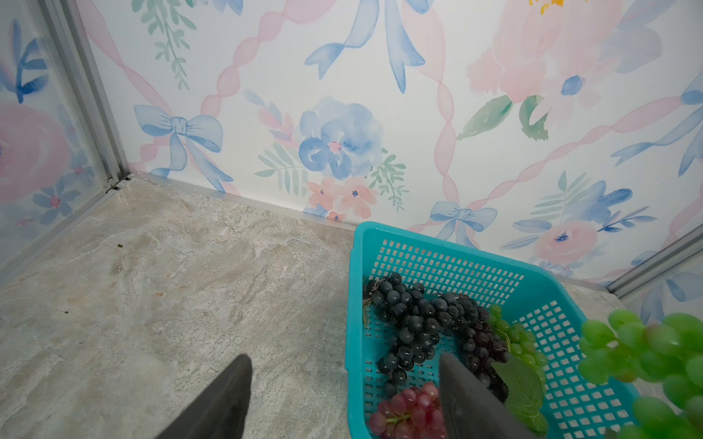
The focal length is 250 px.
### Judging by the photo, are the gripper fingertips left of the green leaf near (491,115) or right of it?
Left

### Based on this photo, does the teal basket near (582,407) appear left of the end effector? (yes/no)
No

### For the green leaf to reach the teal basket near (582,407), which vertical direction in the image does it need to move?
Down

### Moving the gripper 0.8 m ahead, are its fingertips carried past the green leaf? (yes/no)
Yes

